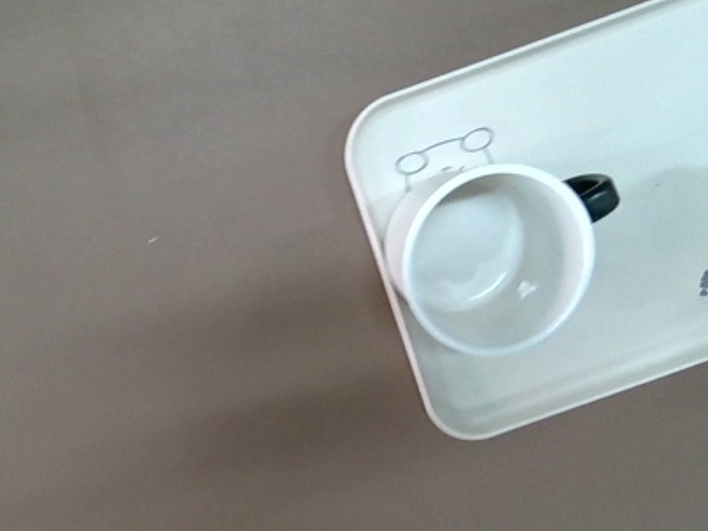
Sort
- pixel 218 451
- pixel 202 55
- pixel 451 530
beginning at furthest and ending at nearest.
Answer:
pixel 451 530
pixel 218 451
pixel 202 55

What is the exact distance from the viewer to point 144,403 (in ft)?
1.360

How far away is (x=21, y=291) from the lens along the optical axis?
0.397 m

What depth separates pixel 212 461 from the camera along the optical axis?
42.5 cm

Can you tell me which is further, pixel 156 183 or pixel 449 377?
pixel 449 377

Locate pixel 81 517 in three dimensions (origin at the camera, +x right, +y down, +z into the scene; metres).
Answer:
(-0.179, 0.165, 0.418)

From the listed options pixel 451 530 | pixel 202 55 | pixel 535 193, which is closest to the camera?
pixel 535 193

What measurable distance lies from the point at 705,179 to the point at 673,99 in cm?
5.4

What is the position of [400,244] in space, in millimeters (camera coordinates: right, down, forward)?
(23, -10, 356)

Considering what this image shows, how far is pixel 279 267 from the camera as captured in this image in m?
0.416

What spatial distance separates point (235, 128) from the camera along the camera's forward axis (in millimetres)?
403

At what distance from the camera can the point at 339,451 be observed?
0.435 m

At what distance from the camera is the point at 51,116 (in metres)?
0.388

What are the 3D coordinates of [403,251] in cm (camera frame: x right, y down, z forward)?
(2.4, -0.6, 33.9)

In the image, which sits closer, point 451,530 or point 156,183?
point 156,183

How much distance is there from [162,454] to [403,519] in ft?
0.547

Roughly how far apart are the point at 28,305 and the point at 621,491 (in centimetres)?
40.7

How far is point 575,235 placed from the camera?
355 millimetres

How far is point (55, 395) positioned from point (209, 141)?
0.607 feet

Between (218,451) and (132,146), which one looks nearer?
(132,146)

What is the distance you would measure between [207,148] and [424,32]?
0.143 meters

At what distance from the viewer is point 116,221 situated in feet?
1.311

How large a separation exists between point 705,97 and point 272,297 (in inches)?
11.29
